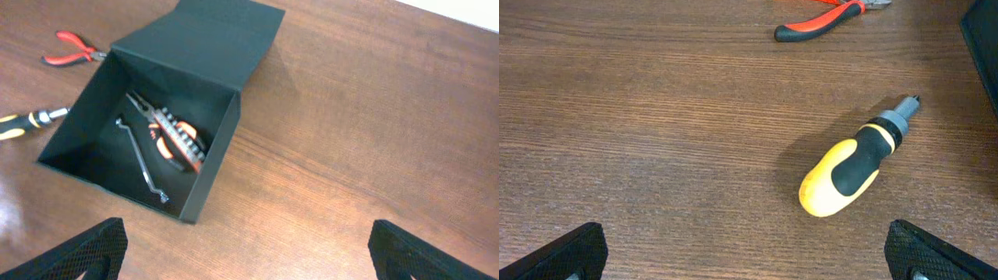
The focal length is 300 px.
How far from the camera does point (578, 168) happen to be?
20.3cm

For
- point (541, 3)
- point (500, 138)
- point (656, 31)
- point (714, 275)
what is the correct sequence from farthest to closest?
point (541, 3)
point (656, 31)
point (500, 138)
point (714, 275)

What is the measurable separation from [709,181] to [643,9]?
18.2cm

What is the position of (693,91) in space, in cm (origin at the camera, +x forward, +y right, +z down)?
(22.9, -4.2, -3.8)

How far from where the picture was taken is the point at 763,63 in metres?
0.24

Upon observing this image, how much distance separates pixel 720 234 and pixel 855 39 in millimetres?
188

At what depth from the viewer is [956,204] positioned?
184 millimetres

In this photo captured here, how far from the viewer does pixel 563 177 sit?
0.656 ft

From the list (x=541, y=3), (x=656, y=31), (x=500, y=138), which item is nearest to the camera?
(x=500, y=138)

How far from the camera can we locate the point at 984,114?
0.21 m

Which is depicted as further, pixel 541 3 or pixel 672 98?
pixel 541 3

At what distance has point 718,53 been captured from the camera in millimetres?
245

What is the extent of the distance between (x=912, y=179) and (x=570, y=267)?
0.19m

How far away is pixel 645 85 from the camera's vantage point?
0.23 metres

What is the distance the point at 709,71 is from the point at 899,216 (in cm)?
16.9

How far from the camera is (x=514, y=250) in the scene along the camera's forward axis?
7.09 inches

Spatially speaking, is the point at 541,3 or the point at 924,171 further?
the point at 541,3

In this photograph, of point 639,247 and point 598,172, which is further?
point 598,172

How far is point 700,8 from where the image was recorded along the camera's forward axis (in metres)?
0.27

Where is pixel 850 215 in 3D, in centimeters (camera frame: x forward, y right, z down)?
(18.4, 6.2, 4.6)

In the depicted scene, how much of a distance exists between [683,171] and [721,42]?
0.12 m

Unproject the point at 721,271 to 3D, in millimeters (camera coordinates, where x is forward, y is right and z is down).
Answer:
(172, -15, 75)

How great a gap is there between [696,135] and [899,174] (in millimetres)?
139
